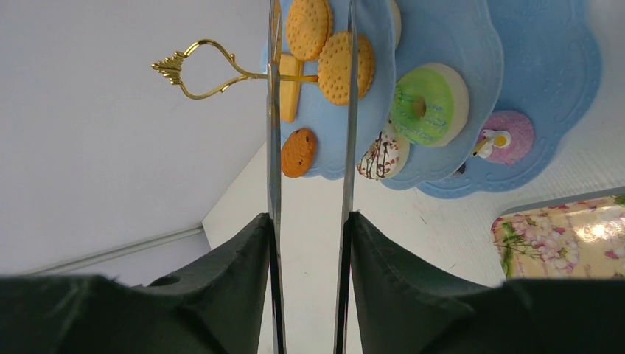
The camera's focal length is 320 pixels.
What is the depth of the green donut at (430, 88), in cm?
24.6
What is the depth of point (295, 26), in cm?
23.2
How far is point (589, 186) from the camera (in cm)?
29.1
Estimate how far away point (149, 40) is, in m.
0.35
